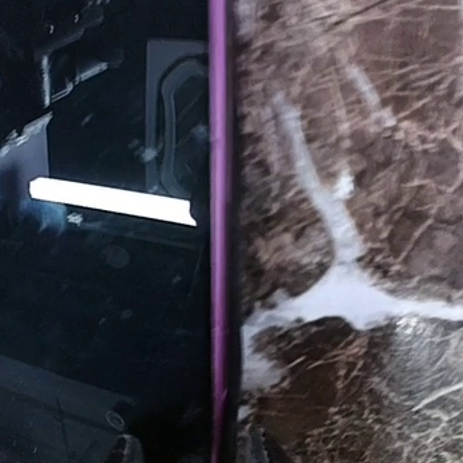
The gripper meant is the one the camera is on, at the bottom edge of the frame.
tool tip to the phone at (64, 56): 88 mm
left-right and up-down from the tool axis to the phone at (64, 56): left 25 mm, up 81 mm
